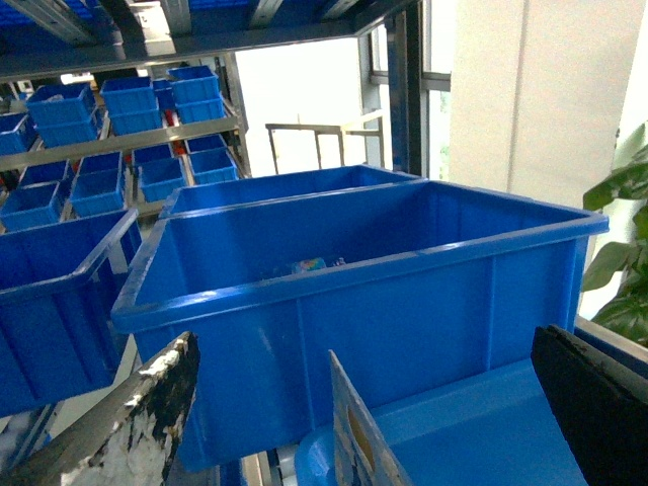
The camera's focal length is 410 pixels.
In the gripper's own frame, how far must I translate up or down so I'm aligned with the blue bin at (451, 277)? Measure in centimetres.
14.2 centimetres down.

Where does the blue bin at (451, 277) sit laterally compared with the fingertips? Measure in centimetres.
10.1 centimetres to the right.

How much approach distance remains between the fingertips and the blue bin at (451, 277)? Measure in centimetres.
23.5 centimetres.

